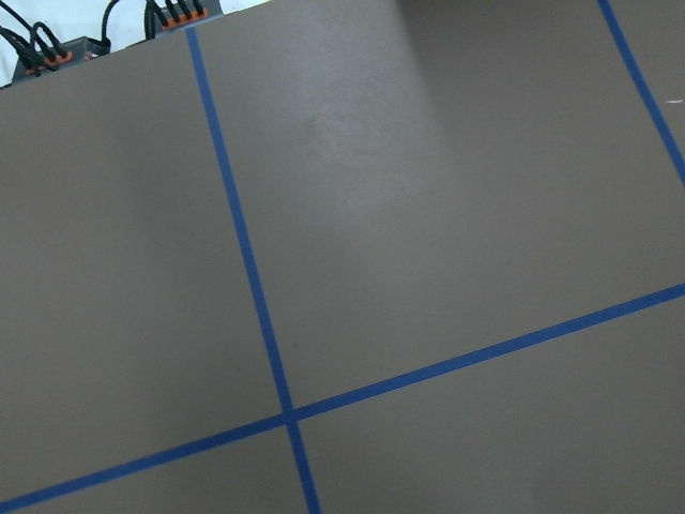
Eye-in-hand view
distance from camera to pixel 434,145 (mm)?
Roughly 469 millimeters from the viewpoint.
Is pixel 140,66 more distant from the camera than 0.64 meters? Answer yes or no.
no
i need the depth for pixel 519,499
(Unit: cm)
40.6 centimeters.
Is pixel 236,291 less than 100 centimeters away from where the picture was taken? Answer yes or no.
yes
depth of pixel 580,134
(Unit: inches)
18.2 inches or so.
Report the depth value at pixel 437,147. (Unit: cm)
Close to 46.9 centimeters.
